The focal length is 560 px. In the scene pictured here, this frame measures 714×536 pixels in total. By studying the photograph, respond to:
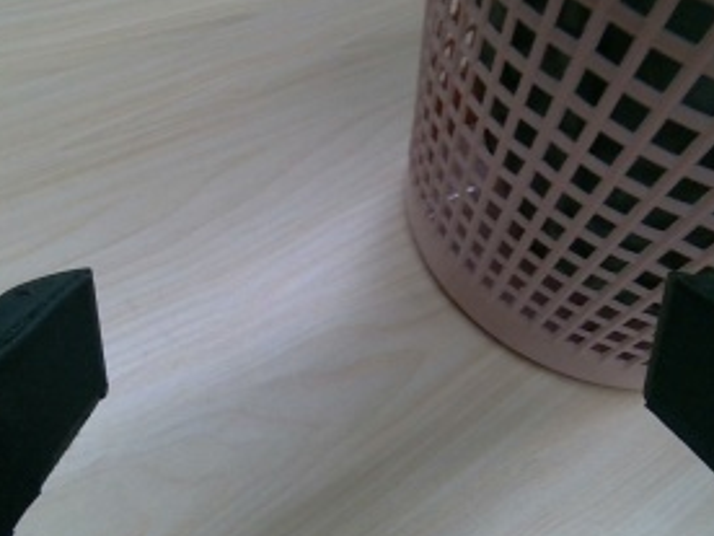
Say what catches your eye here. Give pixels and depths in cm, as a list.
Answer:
- basket [655,146]: 13.2 cm

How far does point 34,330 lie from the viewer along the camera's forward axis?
2.67 inches

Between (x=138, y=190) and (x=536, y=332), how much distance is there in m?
0.196

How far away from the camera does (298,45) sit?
1.147ft

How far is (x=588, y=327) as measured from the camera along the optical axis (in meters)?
0.206

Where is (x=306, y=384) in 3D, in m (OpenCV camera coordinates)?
(-0.021, 0.048, 0.230)

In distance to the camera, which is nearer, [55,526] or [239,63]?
[55,526]

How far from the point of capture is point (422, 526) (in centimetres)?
20.7

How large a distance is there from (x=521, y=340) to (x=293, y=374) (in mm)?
94

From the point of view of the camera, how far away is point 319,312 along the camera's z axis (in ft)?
0.816

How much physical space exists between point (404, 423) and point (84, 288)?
0.169 m

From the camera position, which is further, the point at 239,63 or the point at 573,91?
the point at 239,63

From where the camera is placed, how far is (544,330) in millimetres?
219

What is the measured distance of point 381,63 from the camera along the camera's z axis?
0.348 meters

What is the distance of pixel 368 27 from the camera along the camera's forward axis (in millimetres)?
368

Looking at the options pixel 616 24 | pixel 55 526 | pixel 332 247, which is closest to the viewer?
pixel 616 24

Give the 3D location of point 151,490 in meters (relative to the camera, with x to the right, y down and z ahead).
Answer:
(-0.075, 0.081, 0.200)

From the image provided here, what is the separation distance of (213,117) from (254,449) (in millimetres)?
183
